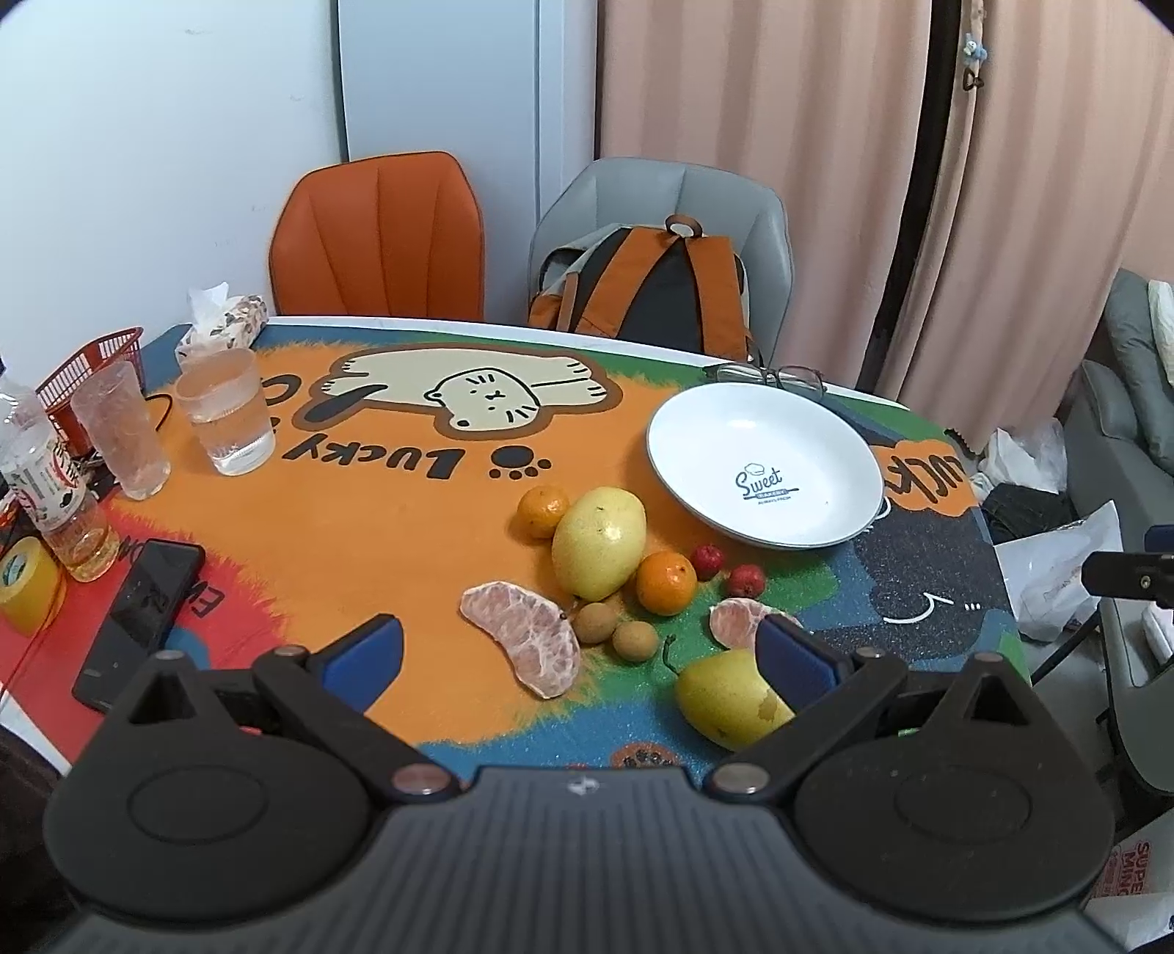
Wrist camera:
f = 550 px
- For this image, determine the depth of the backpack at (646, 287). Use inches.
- 32.1in
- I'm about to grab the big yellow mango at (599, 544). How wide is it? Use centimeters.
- 5.9cm
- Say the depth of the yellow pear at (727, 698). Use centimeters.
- 26.4cm
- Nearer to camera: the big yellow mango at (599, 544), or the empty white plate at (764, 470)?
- The big yellow mango
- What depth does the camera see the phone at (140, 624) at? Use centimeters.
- 30.9cm
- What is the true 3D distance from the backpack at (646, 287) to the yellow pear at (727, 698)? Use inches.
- 27.4in
